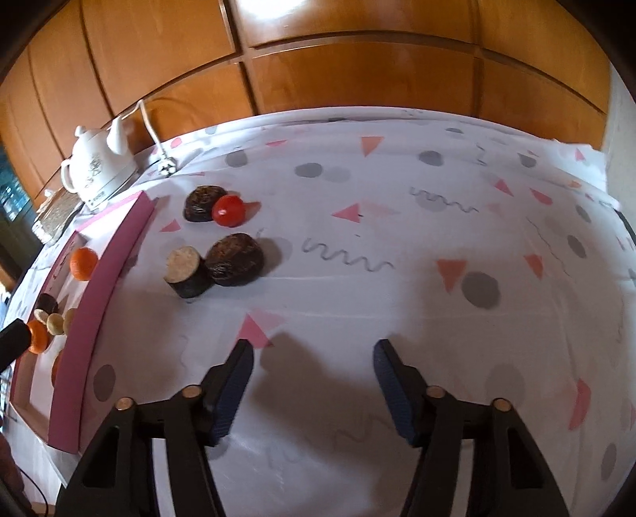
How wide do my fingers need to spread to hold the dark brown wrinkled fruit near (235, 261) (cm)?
3.8 centimeters
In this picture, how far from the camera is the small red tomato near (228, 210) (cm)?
19.5 centimeters
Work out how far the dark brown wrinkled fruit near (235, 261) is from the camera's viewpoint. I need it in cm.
15.1 centimeters
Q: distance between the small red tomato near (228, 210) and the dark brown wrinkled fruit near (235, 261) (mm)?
67 millimeters
